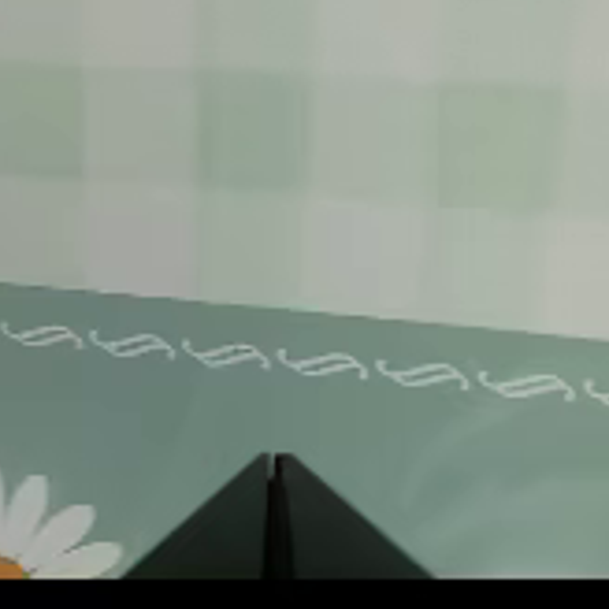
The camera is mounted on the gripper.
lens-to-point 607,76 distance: 11.2 in
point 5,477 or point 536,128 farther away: Point 5,477
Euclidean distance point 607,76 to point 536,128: 1.0 in
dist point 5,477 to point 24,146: 5.3 in
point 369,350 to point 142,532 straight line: 4.8 in
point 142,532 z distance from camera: 13.6 in
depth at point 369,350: 12.4 in
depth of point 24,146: 12.3 in
